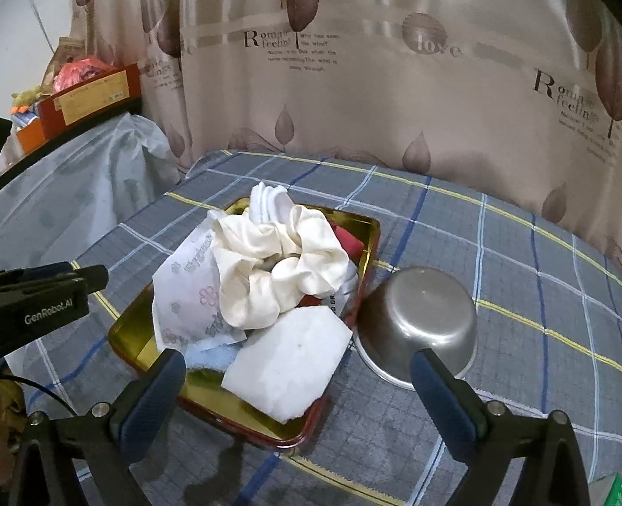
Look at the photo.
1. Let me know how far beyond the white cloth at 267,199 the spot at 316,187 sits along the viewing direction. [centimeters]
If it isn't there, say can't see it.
23.7 cm
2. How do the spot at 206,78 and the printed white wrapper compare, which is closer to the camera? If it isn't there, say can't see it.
the printed white wrapper
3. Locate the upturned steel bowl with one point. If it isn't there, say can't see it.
418,322
